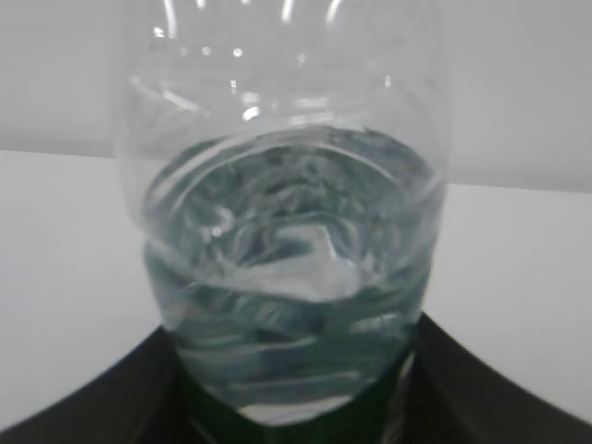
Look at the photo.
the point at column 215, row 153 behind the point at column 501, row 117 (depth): 4.8 cm
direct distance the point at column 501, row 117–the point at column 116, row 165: 27.3 cm
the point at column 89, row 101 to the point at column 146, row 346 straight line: 32.1 cm
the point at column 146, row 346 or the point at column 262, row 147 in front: the point at column 146, row 346
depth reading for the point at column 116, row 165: 34.5 cm
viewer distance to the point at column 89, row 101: 35.7 cm
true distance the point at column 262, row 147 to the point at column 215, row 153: 3.6 cm
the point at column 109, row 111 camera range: 35.6 cm
